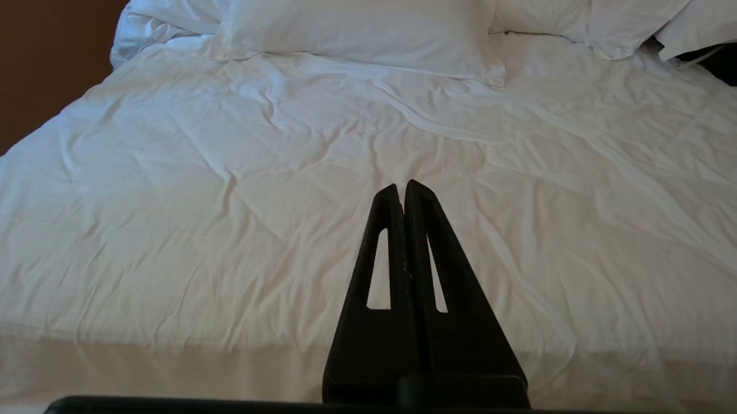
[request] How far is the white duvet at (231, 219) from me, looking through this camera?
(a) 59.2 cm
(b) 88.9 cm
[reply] (a)
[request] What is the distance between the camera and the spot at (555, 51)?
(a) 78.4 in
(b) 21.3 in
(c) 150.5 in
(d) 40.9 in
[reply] (d)
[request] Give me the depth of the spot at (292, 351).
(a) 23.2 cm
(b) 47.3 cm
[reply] (b)
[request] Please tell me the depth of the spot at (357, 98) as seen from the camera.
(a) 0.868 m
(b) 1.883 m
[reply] (a)
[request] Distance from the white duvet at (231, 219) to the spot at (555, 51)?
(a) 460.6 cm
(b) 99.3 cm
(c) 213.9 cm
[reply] (b)
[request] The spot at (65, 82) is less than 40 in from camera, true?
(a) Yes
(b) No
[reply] (b)
